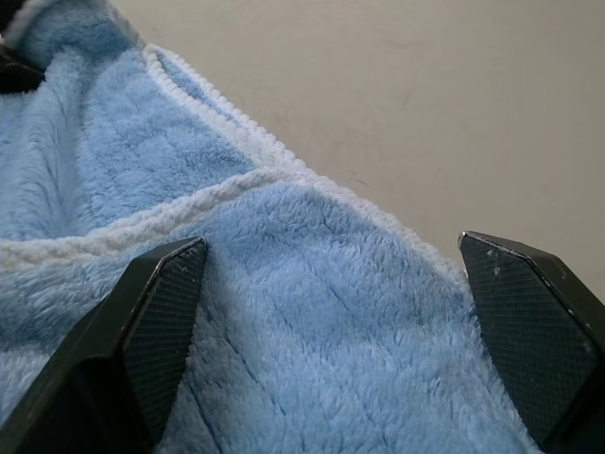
- Check if the spot at (x=91, y=205) is closer to camera than the spot at (x=275, y=399).
A) Yes
B) No
- B)
- Work out how far the spot at (x=73, y=148) is from the camera's viewpoint.
A) 6.0 cm
B) 13.0 cm
C) 1.3 cm
D) 2.7 cm
- B)
- Compute the depth of the spot at (x=142, y=273) in camera coordinates.
A) 28.5 cm
B) 7.1 cm
C) 17.9 cm
D) 11.3 cm
- B)
